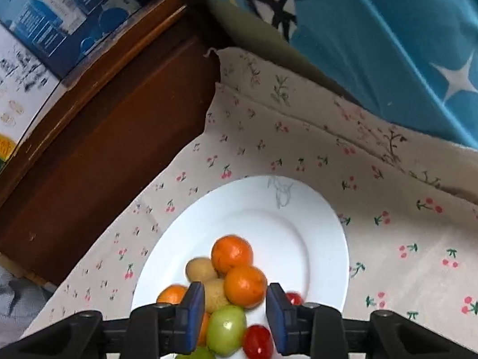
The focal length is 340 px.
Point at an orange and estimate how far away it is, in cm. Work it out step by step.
Location: (245, 283)
Edge pixels: (245, 265), (245, 308)
Span in pixels = 308 - 265 = 43 px
Actual span ≈ 3.0 cm
Depth = focal length * actual span / span in pixels = 340 * 3.0 / 43 = 23.7 cm
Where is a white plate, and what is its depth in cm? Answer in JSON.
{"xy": [292, 228], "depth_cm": 25.3}
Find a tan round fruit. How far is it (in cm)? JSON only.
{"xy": [200, 269], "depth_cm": 26.0}
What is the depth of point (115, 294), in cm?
34.7
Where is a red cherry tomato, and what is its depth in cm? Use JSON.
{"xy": [257, 344], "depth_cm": 20.0}
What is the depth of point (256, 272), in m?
0.228
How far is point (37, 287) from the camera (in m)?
0.666
